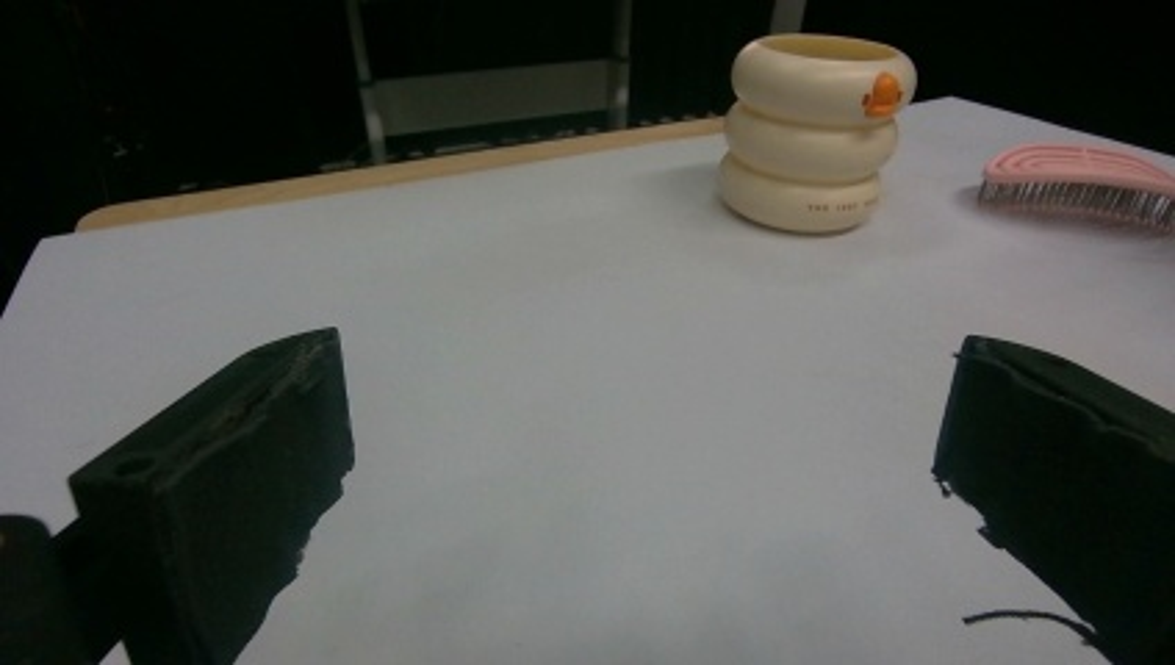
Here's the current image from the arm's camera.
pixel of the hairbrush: <1082, 178>
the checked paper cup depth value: no checked paper cup in view
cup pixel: <816, 131>
